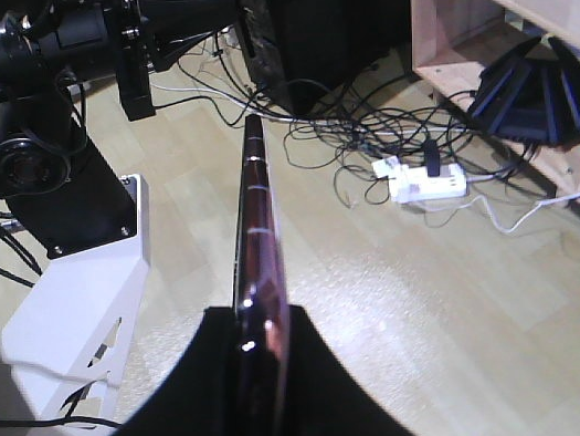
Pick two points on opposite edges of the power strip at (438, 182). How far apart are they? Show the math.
Actual span ~ 18.7 cm
Endpoints: (389, 184), (466, 182)
Span in the image = sqrt((466 - 389)**2 + (184 - 182)**2) = 77 px
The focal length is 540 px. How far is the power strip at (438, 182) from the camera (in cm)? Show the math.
Depth = focal length * actual span / span in the image = 540 * 18.7 / 77 = 131.1 cm
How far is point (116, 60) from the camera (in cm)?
37.7
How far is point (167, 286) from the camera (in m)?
1.401
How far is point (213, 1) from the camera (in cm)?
38.1
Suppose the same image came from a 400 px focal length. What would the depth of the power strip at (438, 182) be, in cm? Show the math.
Depth = focal length * actual span / span in the image = 400 * 18.7 / 77 = 97.1 cm
